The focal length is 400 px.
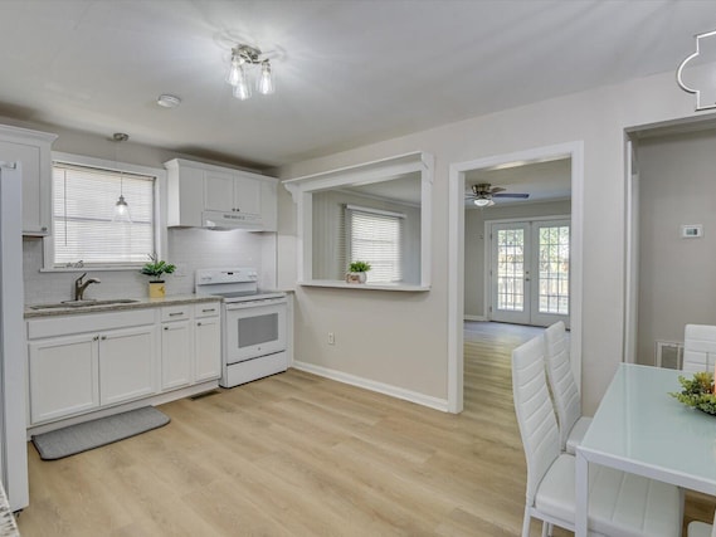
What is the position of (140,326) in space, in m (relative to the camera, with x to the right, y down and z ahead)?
(-1.80, 0.48, 3.30)

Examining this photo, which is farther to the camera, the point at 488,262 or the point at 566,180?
the point at 488,262

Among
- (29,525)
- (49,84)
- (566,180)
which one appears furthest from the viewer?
(566,180)

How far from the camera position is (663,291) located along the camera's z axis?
330cm

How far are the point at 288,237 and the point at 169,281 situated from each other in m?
1.37

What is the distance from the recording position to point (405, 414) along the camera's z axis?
3324mm

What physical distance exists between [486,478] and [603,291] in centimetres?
142

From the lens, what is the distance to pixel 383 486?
2289 mm

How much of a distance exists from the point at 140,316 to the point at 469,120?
3137mm

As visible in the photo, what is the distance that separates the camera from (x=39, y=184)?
9.82 ft

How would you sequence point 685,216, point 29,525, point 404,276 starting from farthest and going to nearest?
point 404,276
point 685,216
point 29,525

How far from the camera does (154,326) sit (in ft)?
11.2

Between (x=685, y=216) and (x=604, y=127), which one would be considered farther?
(x=685, y=216)

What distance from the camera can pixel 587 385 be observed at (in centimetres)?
275

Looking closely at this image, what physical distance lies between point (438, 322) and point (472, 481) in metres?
1.36

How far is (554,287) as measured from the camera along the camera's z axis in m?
7.42

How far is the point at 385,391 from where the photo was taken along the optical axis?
3.80 meters

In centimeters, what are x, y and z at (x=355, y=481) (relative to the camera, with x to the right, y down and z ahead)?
(-1, 124, 234)

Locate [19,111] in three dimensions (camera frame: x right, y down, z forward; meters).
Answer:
(-2.54, -1.18, 2.99)

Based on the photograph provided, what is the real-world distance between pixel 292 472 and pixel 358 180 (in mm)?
2658

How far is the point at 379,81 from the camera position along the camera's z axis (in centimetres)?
255

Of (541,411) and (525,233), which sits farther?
(525,233)

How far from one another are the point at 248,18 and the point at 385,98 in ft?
3.88
